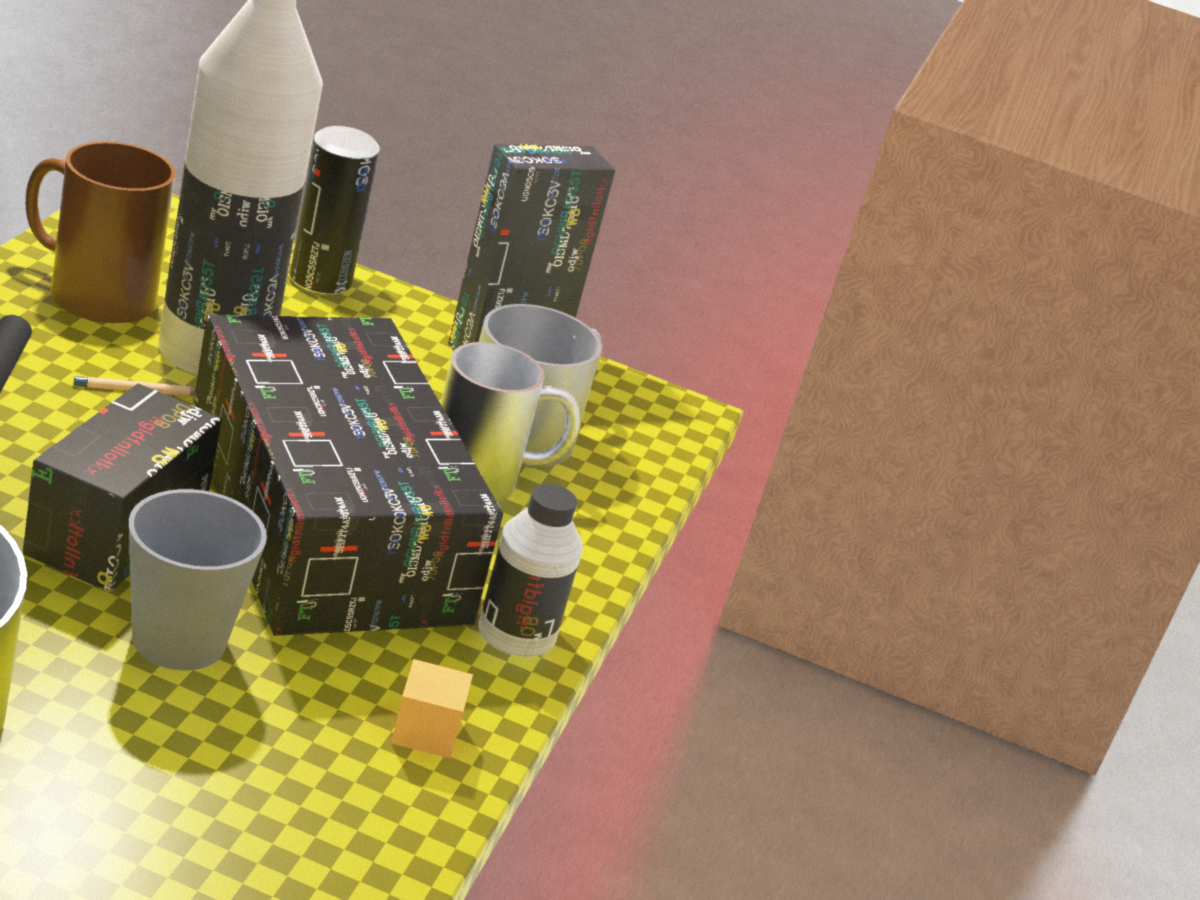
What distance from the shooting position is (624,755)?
8.171 feet

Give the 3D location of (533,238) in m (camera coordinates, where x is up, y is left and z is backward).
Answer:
(0.166, 0.052, -1.576)

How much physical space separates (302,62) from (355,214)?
23.2 cm

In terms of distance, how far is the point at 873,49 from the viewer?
508.6cm

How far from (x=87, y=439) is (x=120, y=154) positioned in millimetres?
361

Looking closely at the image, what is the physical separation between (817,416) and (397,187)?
1382mm

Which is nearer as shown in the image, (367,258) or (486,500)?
(486,500)

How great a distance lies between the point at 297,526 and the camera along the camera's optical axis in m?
1.23

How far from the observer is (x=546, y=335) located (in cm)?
155.9

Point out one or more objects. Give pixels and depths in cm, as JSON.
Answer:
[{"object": "mug", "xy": [106, 229], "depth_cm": 150.7}]

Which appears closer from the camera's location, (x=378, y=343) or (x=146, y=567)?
(x=146, y=567)

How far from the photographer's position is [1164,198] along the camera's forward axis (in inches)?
91.89

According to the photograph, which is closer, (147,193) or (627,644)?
(147,193)

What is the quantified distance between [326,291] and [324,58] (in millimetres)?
2607

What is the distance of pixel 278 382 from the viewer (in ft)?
4.45

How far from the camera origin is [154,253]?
1.54 metres

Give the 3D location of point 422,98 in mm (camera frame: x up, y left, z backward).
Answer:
(719, 363, -4103)

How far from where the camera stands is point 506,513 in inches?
57.50
